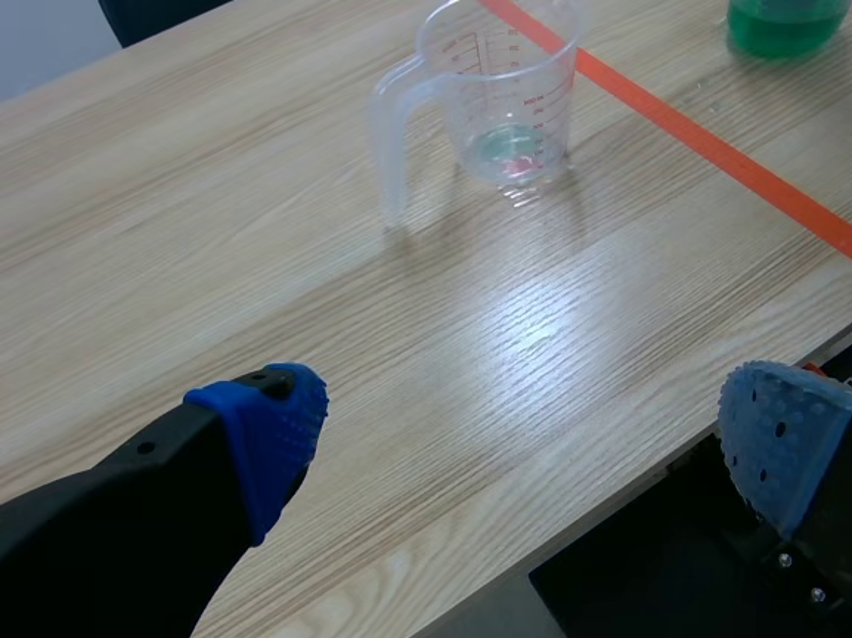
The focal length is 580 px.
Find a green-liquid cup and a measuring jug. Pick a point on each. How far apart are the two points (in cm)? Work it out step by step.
Green-liquid cup: pixel (770, 28), depth ≈ 38.7 cm
Measuring jug: pixel (499, 89), depth ≈ 30.5 cm
Difference across the image ≈ 20.3 cm
Depth difference = 38.7 − 30.5 = 8.2 cm
Straight-line distance = √(difference across the image² + depth difference²) = √(20.3² + 8.2²) = 21.9 cm
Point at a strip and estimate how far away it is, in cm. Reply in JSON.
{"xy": [773, 188], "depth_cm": 34.4}
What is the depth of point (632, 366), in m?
0.296
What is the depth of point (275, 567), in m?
0.268
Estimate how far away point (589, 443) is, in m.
0.279
